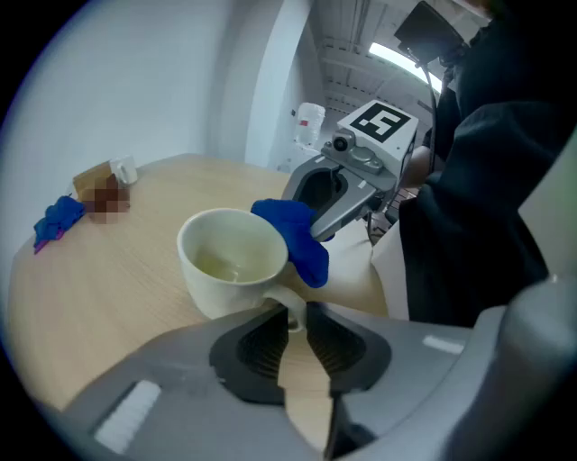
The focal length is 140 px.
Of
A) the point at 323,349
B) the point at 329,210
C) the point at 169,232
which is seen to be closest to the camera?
the point at 323,349

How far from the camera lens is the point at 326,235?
0.132 metres

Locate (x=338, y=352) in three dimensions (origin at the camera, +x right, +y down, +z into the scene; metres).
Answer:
(0.029, 0.073, 0.065)

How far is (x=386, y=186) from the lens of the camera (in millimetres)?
121

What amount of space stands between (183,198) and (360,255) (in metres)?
0.454

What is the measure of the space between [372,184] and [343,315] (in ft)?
0.416

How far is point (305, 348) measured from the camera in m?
0.135

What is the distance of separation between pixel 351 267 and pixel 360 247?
9.2 centimetres

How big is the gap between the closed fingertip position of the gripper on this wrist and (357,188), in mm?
118

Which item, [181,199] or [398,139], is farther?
[181,199]

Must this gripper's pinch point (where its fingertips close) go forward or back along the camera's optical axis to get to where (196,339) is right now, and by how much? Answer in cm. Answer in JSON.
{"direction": "back", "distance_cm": 6.3}

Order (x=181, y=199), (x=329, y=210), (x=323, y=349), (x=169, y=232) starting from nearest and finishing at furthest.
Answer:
(x=323, y=349) < (x=329, y=210) < (x=169, y=232) < (x=181, y=199)

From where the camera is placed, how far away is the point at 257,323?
7.1 centimetres

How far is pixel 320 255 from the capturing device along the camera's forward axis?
11.6cm

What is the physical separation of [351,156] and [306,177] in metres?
0.058

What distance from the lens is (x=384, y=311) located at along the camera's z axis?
196 mm

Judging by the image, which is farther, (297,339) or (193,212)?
(193,212)

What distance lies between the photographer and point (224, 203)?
310mm

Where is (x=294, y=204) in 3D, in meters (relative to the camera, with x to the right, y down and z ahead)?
(0.003, -0.026, 0.125)

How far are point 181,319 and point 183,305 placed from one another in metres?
0.017

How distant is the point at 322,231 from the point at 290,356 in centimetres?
14.7

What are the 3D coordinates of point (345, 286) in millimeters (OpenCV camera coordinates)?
(98, 97, 225)

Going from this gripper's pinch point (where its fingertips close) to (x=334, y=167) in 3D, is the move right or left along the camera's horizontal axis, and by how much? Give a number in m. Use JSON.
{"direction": "right", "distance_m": 0.042}

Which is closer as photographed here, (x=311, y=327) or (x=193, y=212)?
(x=311, y=327)

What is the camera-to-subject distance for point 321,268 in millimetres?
115

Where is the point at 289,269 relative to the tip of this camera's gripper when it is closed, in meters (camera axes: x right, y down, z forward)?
(-0.010, 0.010, 0.119)

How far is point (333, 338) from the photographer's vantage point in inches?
2.77
